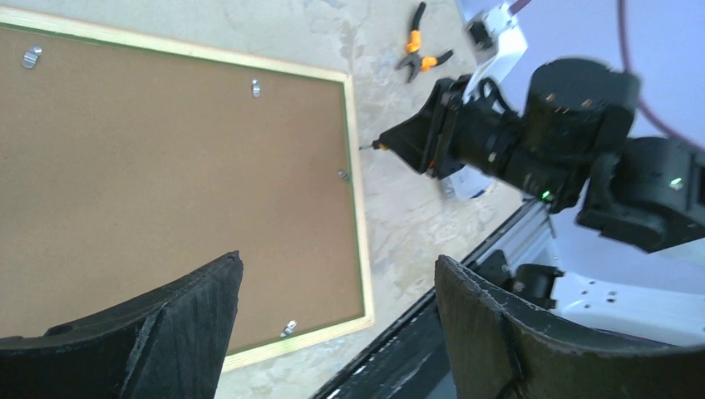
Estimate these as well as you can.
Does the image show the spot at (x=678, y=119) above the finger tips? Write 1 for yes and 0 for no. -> 1
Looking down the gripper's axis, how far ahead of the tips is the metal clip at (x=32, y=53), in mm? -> 211 mm
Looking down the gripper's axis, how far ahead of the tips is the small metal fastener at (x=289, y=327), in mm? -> 84 mm
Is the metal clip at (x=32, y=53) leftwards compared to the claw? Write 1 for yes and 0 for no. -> 1
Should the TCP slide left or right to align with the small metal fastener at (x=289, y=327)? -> Left
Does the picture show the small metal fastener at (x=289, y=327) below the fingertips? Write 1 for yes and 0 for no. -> 1
